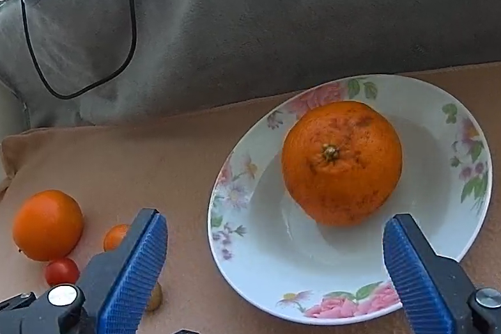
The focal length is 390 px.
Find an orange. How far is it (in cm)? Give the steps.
Position in the image: (341, 159)
Endpoints: (298, 204), (385, 117)
Size in pixels = √((385 - 298)² + (204 - 117)²) = 123 px
Real size ≈ 7.2 cm
Distance = focal length × real size / size in pixels = 390 × 7.2 / 123 = 22.8 cm
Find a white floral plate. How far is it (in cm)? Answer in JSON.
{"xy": [295, 268], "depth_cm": 22.4}
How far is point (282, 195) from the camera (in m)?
0.27
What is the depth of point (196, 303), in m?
0.24
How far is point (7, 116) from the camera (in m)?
0.49
